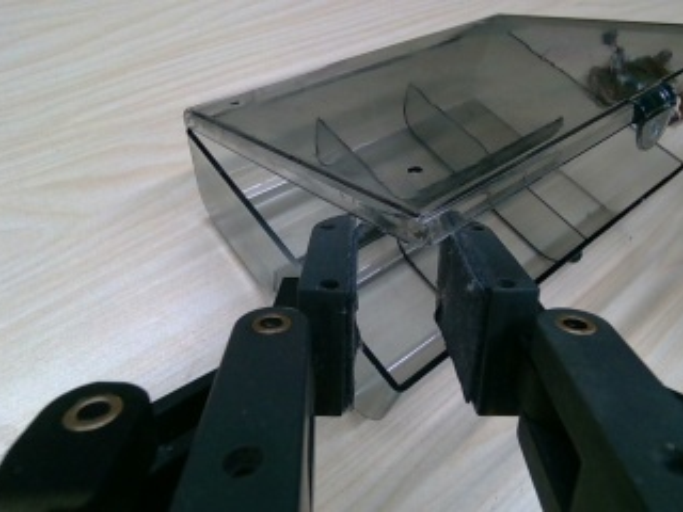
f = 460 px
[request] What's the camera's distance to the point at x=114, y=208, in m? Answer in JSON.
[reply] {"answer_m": 0.206}
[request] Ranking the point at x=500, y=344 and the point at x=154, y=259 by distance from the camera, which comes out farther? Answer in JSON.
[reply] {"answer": "point at x=154, y=259"}
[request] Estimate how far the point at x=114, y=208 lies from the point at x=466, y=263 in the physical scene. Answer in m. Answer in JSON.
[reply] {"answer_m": 0.173}
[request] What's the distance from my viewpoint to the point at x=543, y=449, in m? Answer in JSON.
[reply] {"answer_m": 0.070}
